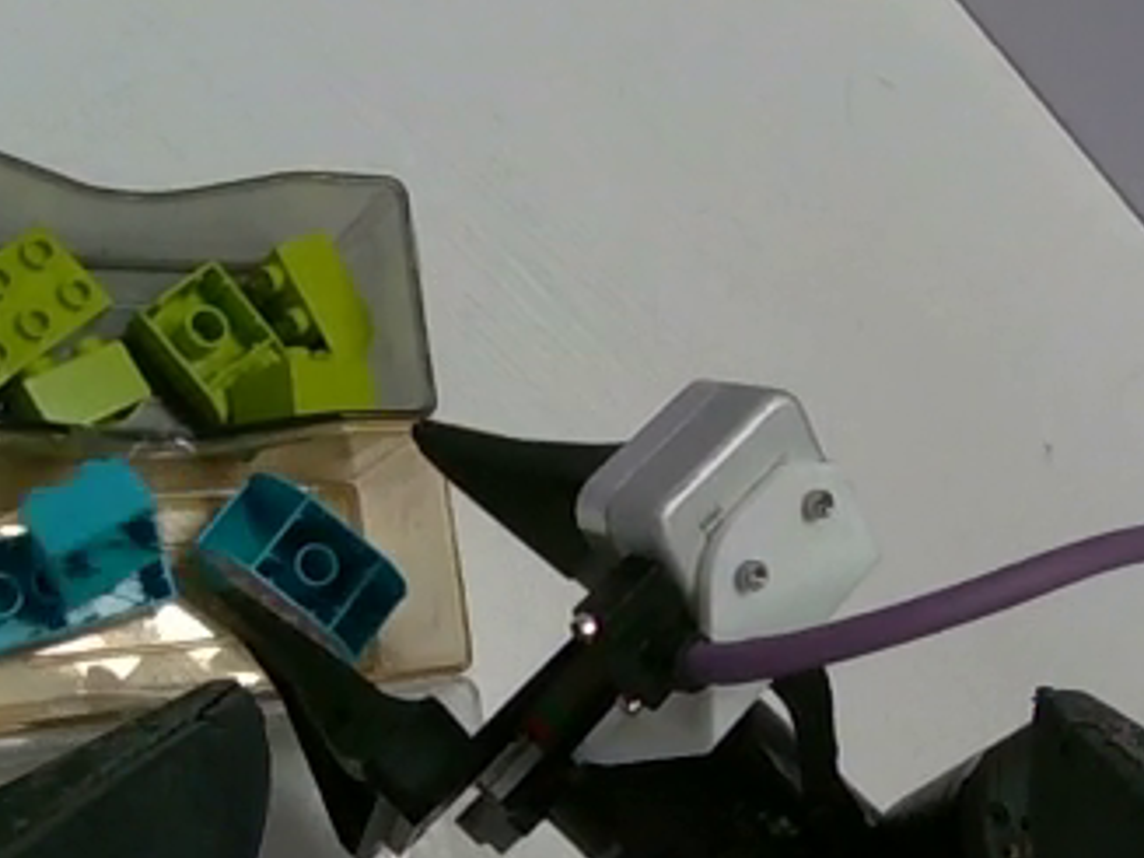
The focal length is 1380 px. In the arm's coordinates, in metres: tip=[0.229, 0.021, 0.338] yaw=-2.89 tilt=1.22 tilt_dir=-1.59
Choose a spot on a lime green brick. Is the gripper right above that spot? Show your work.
Lime green brick: at (29, 295)
Spot straight below the gripper: (46, 839)
Error right in the image ≈ -0.027 m
Error up in the image ≈ 0.160 m
Image right, in the arm's axes = (cos(yaw), sin(yaw)) = (cos(-2.89), sin(-2.89)) = (-0.969, -0.249)
Image up, in the arm's axes = (-sin(yaw), cos(yaw)) = (0.249, -0.969)
Move = error right × image right + error up × image up = -0.027 × (-0.969, -0.249) + 0.160 × (0.249, -0.969) = (0.066, -0.148) m
Target = tip + move = (0.229, 0.021) + (0.066, -0.148) = (0.295, -0.127) m
Distance to move = √(0.066² + (-0.148)²) = 0.162 m
Lined up (within 0.02 m)? 0.162 ≥ 0.02, so no
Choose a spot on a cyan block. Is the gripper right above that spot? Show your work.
Cyan block: at (278, 530)
Spot straight below the gripper: (46, 839)
Error right in the image ≈ 0.049 m
Error up in the image ≈ 0.093 m
Image right, in the arm's axes = (cos(yaw), sin(yaw)) = (cos(-2.89), sin(-2.89)) = (-0.969, -0.249)
Image up, in the arm's axes = (-sin(yaw), cos(yaw)) = (0.249, -0.969)
Move = error right × image right + error up × image up = 0.049 × (-0.969, -0.249) + 0.093 × (0.249, -0.969) = (-0.024, -0.102) m
Target = tip + move = (0.229, 0.021) + (-0.024, -0.102) = (0.205, -0.081) m
Distance to move = √((-0.024)² + (-0.102)²) = 0.105 m
Lined up (within 0.02 m)? 0.105 ≥ 0.02, so no
